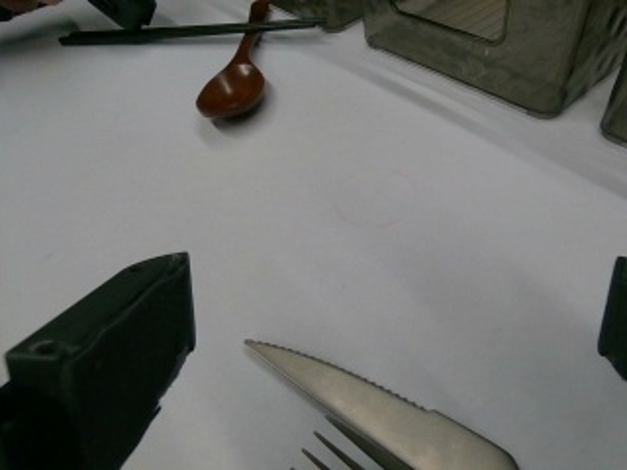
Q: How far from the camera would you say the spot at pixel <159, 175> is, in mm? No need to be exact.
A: The depth of the spot at pixel <159, 175> is 245 millimeters.
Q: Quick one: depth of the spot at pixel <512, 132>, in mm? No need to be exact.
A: The spot at pixel <512, 132> lies at roughly 210 millimeters from the camera.
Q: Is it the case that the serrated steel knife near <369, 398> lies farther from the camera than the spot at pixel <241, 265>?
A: No
